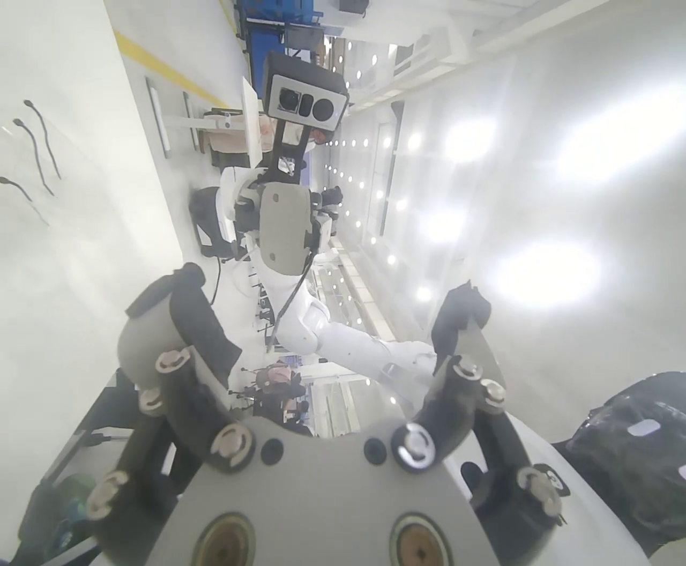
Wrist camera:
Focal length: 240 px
Along the camera's viewing axis, the surface at x=406, y=313 is 5.71 m out.
Along the camera's viewing axis, the surface at x=195, y=178 is 2.37 m out.
Along the camera's viewing axis, the surface at x=229, y=226 is 2.26 m out.
Along the camera's viewing axis, the surface at x=479, y=140 is 4.31 m out.
Along the camera's viewing axis, the surface at x=350, y=159 is 7.14 m out.
Along the camera's viewing axis, the surface at x=584, y=154 is 3.12 m out.
The surface at x=209, y=232 lies at roughly 2.22 m from the camera.
The distance from the surface at x=406, y=313 to the surface at x=584, y=154 is 3.86 m.
